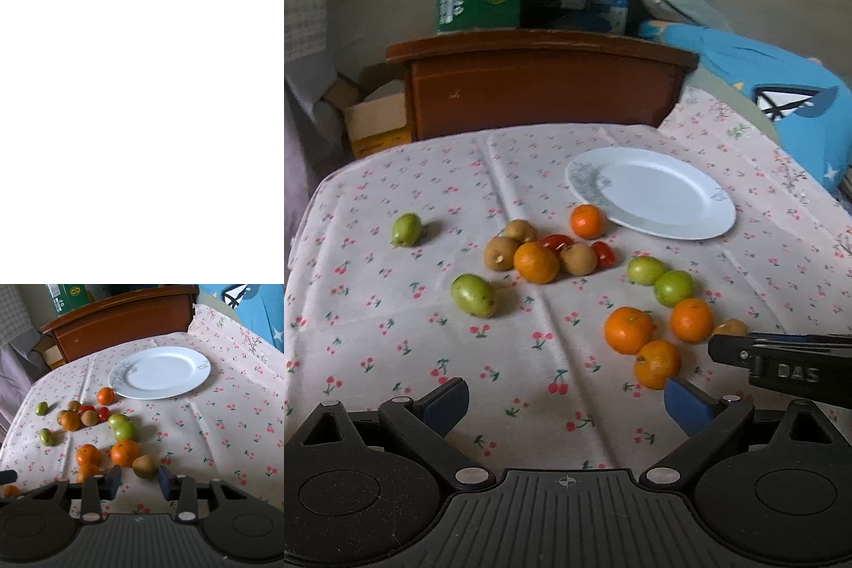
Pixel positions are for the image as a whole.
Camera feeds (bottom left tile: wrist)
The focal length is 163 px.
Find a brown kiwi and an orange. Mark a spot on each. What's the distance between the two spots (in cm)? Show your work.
Brown kiwi: pixel (145, 466), depth: about 16.1 cm
Orange: pixel (125, 452), depth: about 17.7 cm
Offset across the image: about 2.5 cm
Depth offset = 17.7 - 16.1 = 1.6 cm
Total distance = sqrt(offset across the image^2 + depth offset^2) = sqrt(2.5^2 + 1.6^2) = 3.0 cm
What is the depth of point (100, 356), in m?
0.441
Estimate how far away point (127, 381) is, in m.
0.303
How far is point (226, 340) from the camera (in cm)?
28.0
